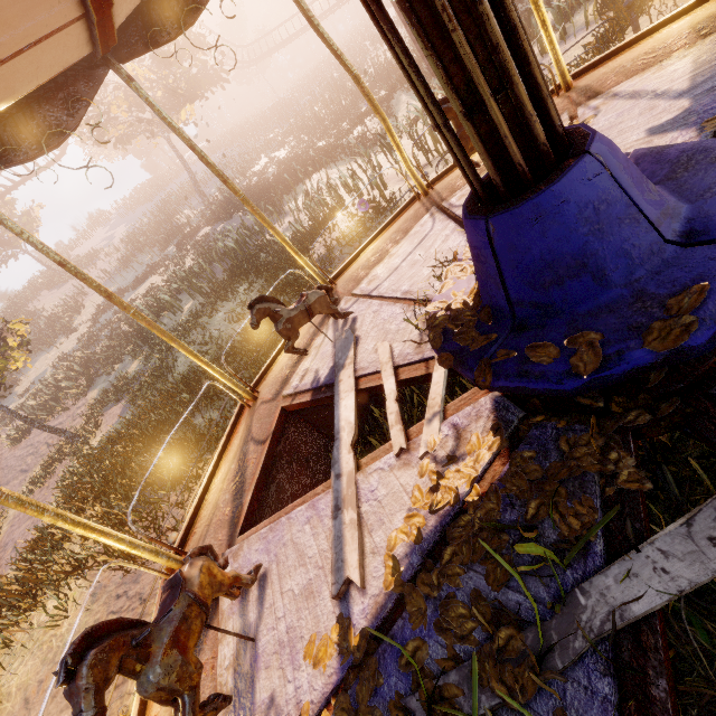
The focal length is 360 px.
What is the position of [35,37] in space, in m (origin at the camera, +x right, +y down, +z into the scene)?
(-2.38, -2.37, 2.64)

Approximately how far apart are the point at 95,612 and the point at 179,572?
4650 mm

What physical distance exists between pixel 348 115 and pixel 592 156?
27.9 m

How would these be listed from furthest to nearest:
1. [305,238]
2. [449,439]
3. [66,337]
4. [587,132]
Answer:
[66,337] → [305,238] → [449,439] → [587,132]

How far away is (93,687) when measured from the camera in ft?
4.87

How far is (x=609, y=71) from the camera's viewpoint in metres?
3.78

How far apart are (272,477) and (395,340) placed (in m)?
1.96

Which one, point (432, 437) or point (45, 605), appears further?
point (45, 605)

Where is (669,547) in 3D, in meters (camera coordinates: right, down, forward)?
(1.11, 0.68, 1.28)

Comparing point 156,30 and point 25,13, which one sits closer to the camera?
point 25,13

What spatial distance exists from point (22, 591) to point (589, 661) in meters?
8.16

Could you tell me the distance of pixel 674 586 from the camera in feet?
3.96

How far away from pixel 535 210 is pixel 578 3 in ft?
53.5

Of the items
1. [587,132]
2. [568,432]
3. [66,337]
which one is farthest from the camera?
[66,337]

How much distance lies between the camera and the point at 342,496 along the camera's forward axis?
8.18ft

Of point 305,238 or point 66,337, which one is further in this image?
point 66,337

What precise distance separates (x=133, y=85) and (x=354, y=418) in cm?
415

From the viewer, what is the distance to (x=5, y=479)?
48.8ft

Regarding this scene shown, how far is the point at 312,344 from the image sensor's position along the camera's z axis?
4.70 meters

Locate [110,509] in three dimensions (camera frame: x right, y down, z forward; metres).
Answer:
(-4.30, 2.63, 6.21)

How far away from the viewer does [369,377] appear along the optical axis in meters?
3.36

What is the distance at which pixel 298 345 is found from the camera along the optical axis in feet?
15.6

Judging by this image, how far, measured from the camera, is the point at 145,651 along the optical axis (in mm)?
1711
